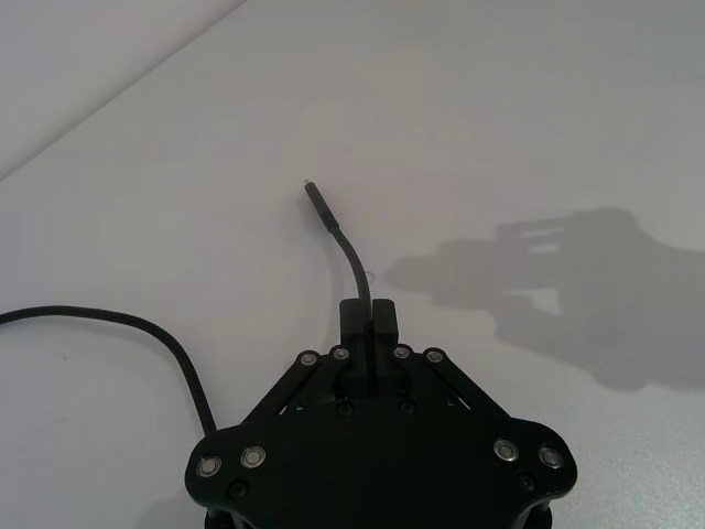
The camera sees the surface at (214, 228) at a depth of 23cm.
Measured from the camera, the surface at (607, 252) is 21cm away.
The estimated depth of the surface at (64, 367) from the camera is 18cm.
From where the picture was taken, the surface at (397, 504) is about 9cm away.
